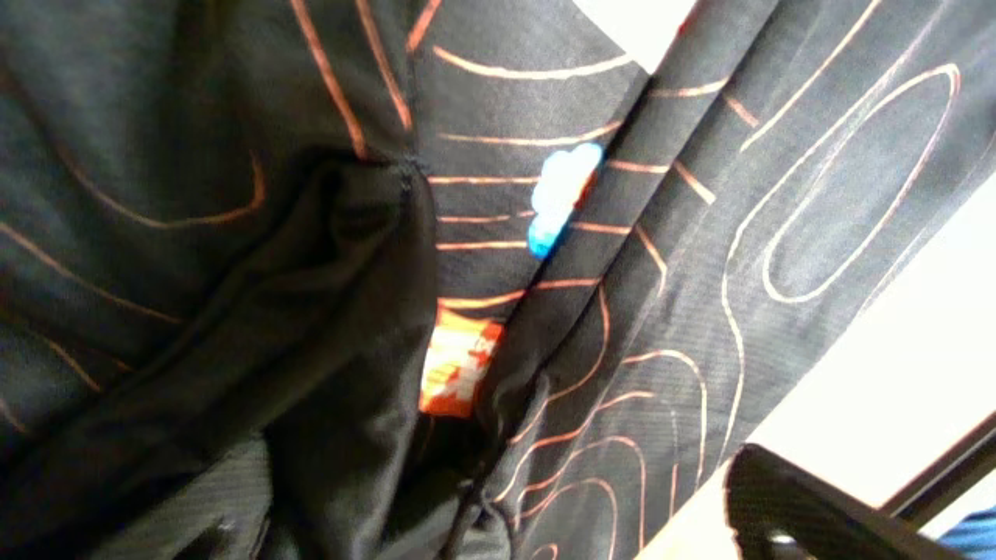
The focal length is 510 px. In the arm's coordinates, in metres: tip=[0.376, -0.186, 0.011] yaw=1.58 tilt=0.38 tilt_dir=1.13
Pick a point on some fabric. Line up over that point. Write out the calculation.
Fabric: at (257, 145)
Where the gripper would land: (478, 418)
Error right in the picture ~ -0.026 m
Error up in the picture ~ 0.059 m
Picture right, in the arm's axes = (cos(yaw), sin(yaw)) = (cos(1.58), sin(1.58)) = (-0.009, 1.000)
Picture up, in the arm's axes = (-sin(yaw), cos(yaw)) = (-1.000, -0.009)
Move = error right * picture right + error up * picture up = -0.026 * (-0.009, 1.000) + 0.059 * (-1.000, -0.009) = (-0.059, -0.027) m
Target = tip + move = (0.376, -0.186) + (-0.059, -0.027) = (0.317, -0.213) m
Distance to move = sqrt((-0.059)**2 + (-0.027)**2) = 0.065 m
Already lined up (within 0.02 m)? 0.065 >= 0.02, so no
